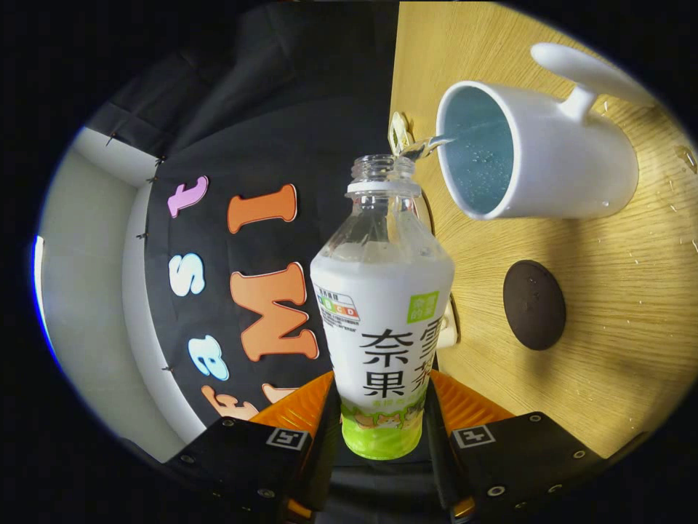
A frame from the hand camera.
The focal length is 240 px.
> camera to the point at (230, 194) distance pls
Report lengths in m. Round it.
0.88 meters.
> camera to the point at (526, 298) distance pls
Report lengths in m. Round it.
0.20 meters.
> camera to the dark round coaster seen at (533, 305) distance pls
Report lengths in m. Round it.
0.18 meters.
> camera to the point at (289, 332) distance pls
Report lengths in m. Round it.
0.75 meters.
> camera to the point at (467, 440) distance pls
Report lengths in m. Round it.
0.05 meters.
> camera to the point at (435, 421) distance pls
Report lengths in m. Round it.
0.08 meters.
